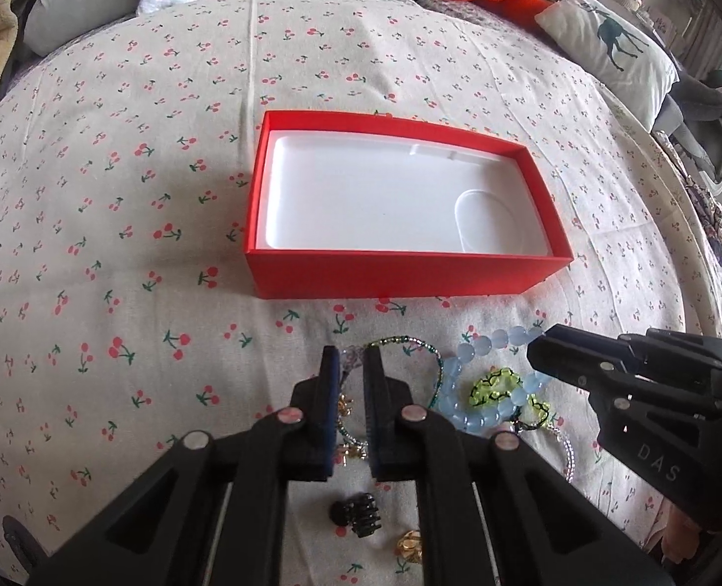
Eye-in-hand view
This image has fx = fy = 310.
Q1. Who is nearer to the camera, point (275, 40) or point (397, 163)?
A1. Point (397, 163)

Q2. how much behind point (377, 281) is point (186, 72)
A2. ~49 mm

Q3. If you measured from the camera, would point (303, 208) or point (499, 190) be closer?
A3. Point (303, 208)

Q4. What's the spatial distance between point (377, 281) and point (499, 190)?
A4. ~106 mm

